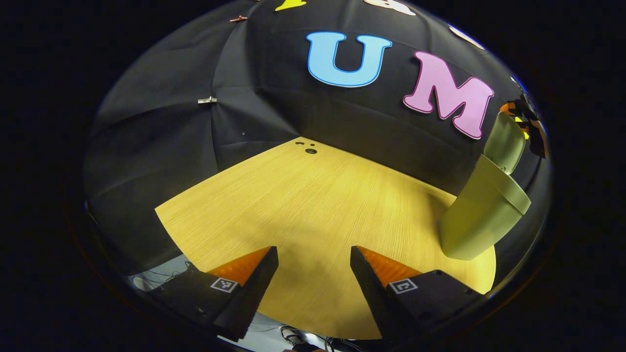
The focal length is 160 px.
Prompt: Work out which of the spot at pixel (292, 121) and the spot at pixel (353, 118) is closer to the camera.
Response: spot at pixel (353, 118)

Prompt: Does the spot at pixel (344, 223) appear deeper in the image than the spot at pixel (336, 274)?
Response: Yes.

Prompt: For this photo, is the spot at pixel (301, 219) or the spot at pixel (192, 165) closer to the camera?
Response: spot at pixel (301, 219)

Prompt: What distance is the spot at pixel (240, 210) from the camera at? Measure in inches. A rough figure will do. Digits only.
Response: 14

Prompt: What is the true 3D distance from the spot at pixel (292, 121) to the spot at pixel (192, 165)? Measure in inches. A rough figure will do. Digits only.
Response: 22

